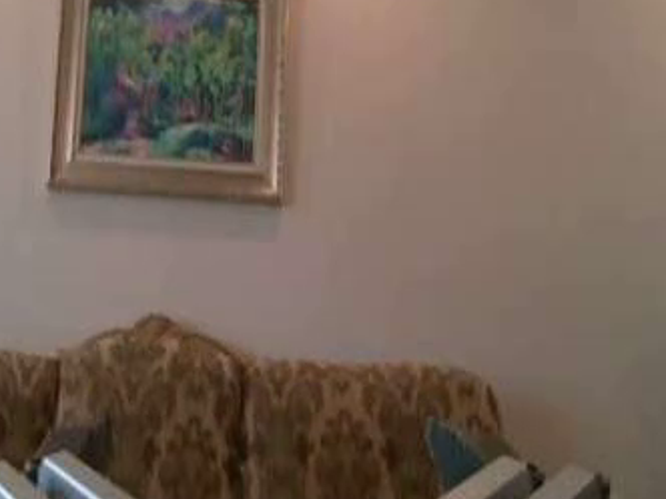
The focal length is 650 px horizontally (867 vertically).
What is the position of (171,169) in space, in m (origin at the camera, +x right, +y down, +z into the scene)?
(-0.557, -0.206, 2.170)

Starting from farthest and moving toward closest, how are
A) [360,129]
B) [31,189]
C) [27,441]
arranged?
[360,129], [31,189], [27,441]

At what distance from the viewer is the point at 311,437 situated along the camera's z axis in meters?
1.842

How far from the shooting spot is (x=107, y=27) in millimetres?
2160

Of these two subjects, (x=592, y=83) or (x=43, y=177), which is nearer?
(x=43, y=177)

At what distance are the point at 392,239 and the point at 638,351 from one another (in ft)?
2.902

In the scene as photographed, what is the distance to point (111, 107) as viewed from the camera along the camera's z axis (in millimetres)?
2144

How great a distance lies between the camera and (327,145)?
228.9 cm

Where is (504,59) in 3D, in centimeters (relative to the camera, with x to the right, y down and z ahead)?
(60.1, -51.7, 245.4)

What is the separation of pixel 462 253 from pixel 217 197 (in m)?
0.850

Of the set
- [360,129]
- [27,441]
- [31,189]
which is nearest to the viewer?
[27,441]

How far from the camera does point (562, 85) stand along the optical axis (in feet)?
8.151

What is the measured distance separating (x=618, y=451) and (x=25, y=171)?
210.4cm

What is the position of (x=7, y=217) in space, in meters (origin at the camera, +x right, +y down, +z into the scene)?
(-1.087, -0.079, 2.031)

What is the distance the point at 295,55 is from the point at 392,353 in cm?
84.3

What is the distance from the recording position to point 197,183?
7.159 feet

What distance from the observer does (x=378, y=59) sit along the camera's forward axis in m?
2.362

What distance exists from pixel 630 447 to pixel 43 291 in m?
1.986

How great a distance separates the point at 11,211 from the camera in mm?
2036

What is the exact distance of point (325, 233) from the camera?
2247mm

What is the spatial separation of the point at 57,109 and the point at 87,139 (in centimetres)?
13.0

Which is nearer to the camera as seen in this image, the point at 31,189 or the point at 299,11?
the point at 31,189

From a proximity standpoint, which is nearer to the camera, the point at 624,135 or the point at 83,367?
the point at 83,367
